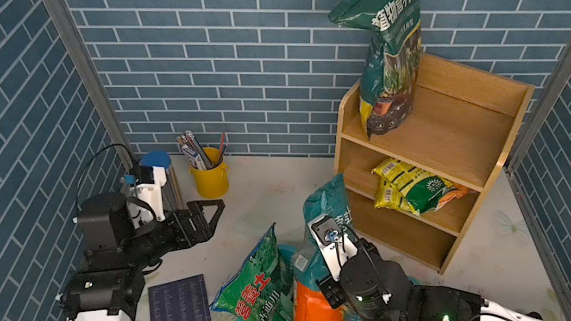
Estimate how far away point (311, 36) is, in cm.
95.3
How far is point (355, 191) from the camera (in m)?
0.952
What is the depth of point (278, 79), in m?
1.049
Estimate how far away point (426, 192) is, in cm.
88.7
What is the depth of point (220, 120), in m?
1.148
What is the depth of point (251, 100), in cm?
109.9
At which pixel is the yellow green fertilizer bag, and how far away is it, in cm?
(397, 184), 89.1 cm
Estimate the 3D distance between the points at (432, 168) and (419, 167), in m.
0.025
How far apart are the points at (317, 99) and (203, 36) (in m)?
0.330
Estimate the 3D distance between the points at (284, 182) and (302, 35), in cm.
43.0
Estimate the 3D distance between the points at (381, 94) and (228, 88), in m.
0.492
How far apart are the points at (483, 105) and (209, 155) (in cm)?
71.0
